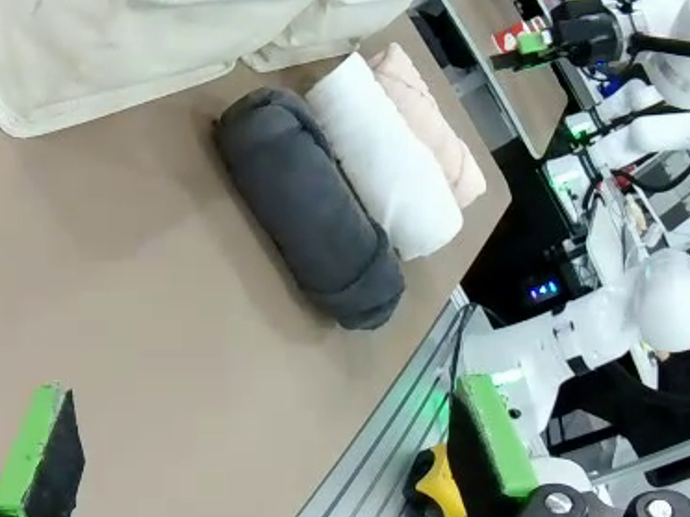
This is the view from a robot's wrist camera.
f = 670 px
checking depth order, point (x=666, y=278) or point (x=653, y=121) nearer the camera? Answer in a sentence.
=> Weighing point (x=666, y=278) against point (x=653, y=121) for camera distance, the nearer is point (x=666, y=278).
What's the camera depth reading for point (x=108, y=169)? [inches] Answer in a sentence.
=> From the lens, point (x=108, y=169) is about 17.1 inches away.
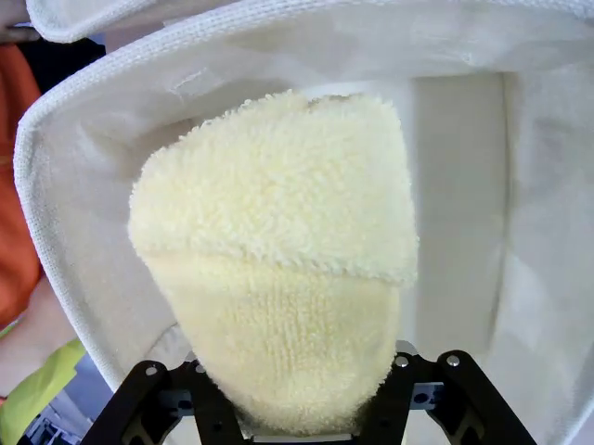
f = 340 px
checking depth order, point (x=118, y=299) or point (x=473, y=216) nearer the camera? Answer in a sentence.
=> Weighing point (x=118, y=299) against point (x=473, y=216) for camera distance, the nearer is point (x=118, y=299).
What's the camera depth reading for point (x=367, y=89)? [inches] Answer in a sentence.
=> From the lens, point (x=367, y=89) is about 6.9 inches away.
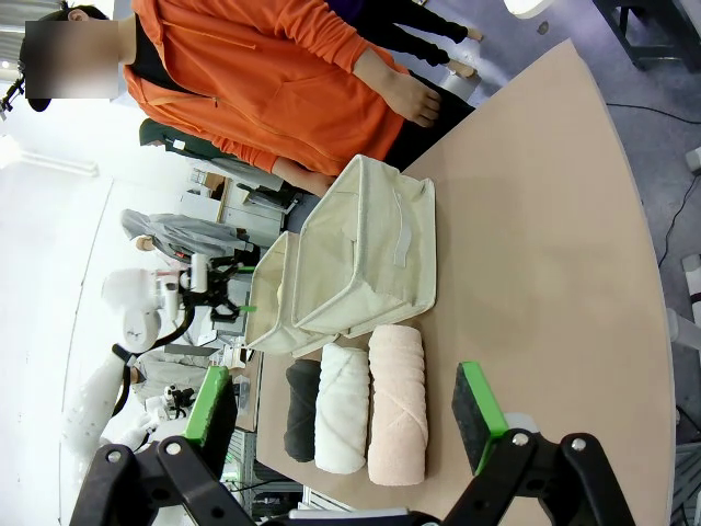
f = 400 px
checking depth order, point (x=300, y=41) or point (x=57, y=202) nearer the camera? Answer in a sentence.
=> Weighing point (x=300, y=41) against point (x=57, y=202) for camera distance, the nearer is point (x=300, y=41).
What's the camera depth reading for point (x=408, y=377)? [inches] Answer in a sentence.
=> From the lens, point (x=408, y=377) is about 19.9 inches away.
